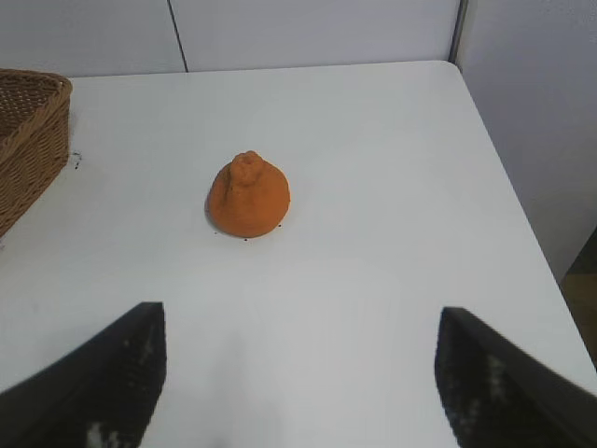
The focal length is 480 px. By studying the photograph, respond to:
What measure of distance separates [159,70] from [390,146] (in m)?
0.366

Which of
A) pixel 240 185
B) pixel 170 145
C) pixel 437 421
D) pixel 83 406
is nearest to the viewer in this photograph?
pixel 83 406

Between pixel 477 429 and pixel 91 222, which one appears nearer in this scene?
pixel 477 429

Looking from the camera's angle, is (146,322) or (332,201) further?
(332,201)

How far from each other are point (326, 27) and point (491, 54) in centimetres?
22.9

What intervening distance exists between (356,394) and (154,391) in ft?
0.903

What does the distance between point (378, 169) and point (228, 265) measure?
20.5cm

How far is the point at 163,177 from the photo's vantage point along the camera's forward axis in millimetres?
543

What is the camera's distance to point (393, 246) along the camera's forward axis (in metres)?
0.458

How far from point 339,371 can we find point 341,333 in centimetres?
3.3

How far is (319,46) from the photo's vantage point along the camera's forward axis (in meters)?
0.681

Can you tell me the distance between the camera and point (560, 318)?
39.8 centimetres

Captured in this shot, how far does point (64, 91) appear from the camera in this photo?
512 millimetres

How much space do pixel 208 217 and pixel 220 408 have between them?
0.659 ft

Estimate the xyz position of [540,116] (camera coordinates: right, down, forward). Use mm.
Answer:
(368, -150, 744)

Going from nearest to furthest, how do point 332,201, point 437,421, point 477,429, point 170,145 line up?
point 477,429 < point 437,421 < point 332,201 < point 170,145

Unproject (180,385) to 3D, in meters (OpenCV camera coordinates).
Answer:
(-0.093, 0.132, 0.370)

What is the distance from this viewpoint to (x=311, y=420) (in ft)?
1.139

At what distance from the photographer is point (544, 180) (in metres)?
0.853

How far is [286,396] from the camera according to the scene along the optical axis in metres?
0.361

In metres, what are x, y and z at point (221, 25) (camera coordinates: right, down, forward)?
(-0.109, -0.256, 0.655)

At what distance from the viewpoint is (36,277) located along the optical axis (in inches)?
17.69
